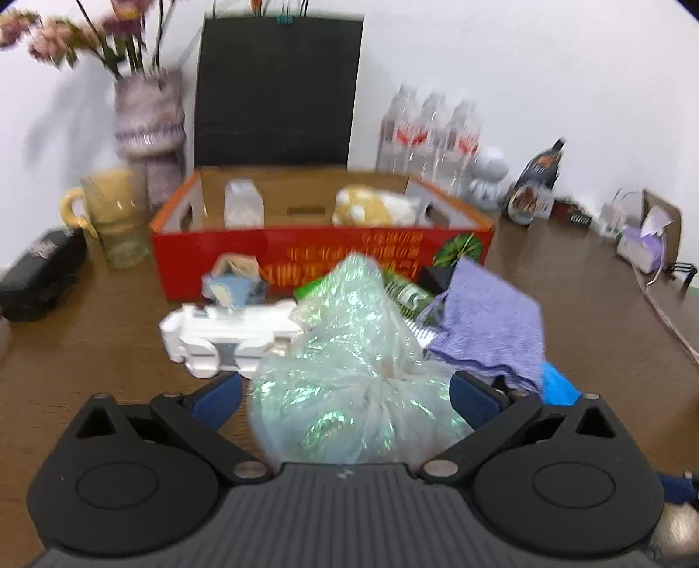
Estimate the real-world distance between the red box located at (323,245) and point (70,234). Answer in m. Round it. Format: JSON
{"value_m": 0.31}
